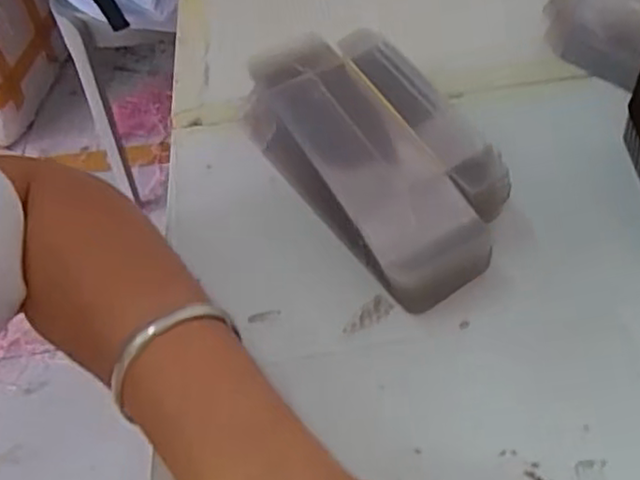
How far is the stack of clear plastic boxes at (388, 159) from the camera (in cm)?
39.5
